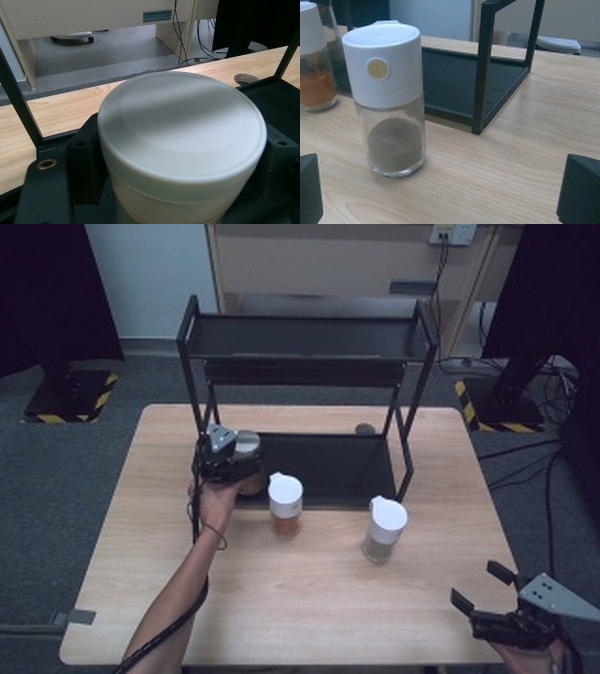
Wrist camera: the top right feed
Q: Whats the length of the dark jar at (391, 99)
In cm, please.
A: ~14.2 cm.
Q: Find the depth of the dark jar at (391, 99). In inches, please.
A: ~8.9 in.
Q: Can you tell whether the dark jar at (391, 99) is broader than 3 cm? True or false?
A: True.
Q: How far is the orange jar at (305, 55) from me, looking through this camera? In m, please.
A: ~0.353 m.
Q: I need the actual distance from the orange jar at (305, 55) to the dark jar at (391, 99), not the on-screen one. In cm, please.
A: ~19.2 cm.
